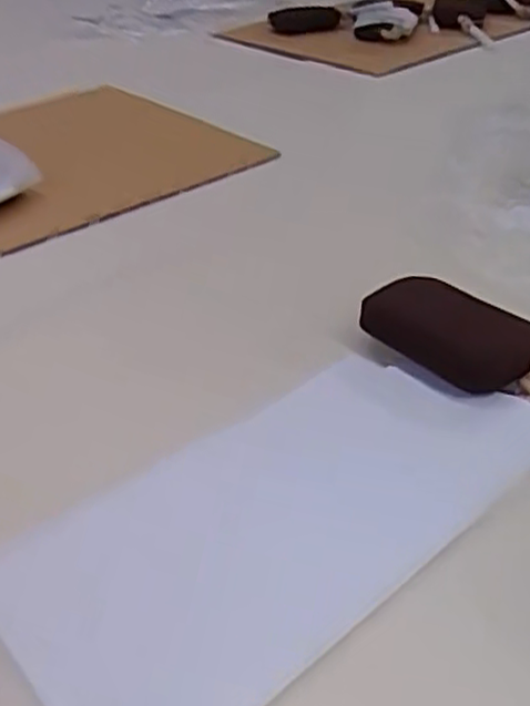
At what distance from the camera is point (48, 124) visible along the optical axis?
3.471ft

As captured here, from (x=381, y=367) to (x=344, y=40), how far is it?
0.780 meters

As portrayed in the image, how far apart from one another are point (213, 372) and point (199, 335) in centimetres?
3.8

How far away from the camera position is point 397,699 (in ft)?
1.049

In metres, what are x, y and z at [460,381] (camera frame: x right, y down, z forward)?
(0.123, 0.018, 0.485)

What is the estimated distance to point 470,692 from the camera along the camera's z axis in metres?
0.322

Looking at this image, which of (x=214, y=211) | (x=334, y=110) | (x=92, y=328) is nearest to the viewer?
(x=92, y=328)

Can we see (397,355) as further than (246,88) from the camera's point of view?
No

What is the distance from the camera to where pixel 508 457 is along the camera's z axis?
0.447m

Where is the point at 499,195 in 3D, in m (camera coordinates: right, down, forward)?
(0.212, -0.143, 0.701)

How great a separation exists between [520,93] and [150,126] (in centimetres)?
45.2

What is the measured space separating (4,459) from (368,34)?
0.914m

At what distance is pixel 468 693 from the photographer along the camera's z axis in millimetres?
322

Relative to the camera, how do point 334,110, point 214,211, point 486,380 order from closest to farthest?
point 486,380
point 214,211
point 334,110

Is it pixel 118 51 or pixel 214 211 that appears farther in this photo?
pixel 118 51

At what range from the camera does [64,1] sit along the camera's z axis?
151.0 cm

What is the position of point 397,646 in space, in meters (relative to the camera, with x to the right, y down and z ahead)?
(0.059, 0.131, 0.339)

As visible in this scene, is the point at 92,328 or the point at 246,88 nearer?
the point at 92,328

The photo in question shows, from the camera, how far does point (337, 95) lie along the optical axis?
107.4cm

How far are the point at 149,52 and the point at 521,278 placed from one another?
0.773 m

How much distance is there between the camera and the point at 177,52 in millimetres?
1104

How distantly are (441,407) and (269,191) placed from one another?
0.358 m

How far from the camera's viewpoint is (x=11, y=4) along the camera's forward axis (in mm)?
1482
